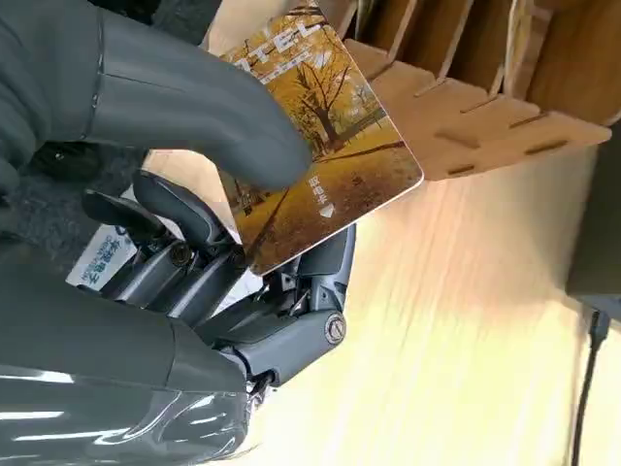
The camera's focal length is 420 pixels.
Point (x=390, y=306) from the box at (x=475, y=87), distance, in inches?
~6 inches.

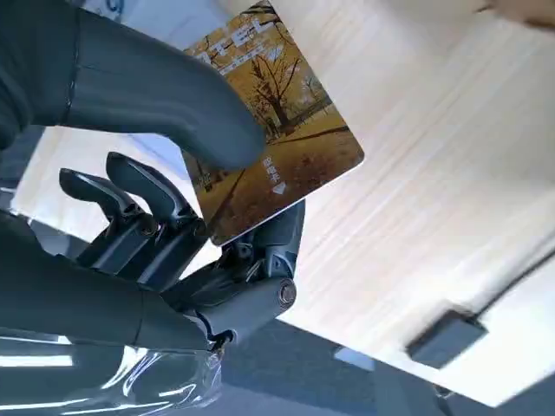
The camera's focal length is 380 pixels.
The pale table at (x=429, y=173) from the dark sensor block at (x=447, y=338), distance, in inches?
~8 inches.

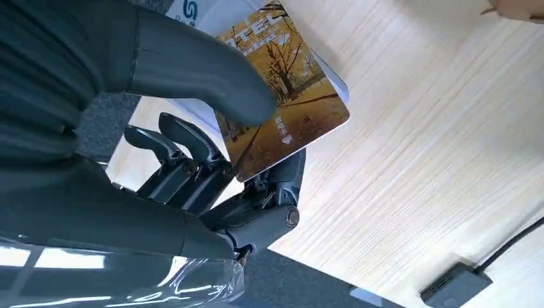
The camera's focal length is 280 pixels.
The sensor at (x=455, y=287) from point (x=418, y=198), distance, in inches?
~6 inches.

